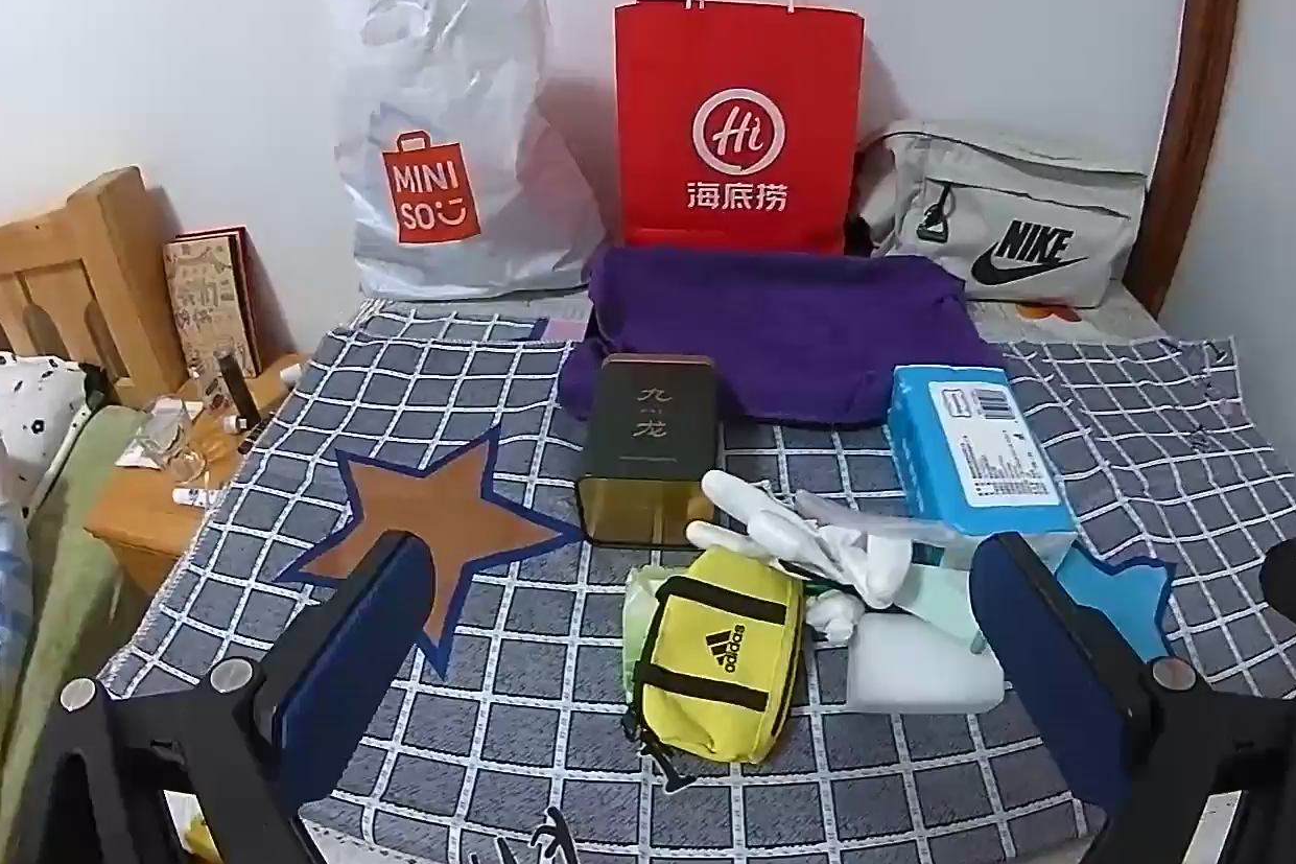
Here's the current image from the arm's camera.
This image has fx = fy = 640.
Prompt: On a centred gripper, which side is a bumper pad against the grey checked cloth near [1185, 465] least needed, left or right?
Response: left

Prompt: Which would need a smaller patch of clear table to be put down, the dark upright box near [648, 454] or the white Miniso bag near [449, 152]?
Response: the dark upright box

Prompt: A crop window starts centred on the image; to bring it closer to the grey checked cloth near [1185, 465], should it slide left or right?
Response: right

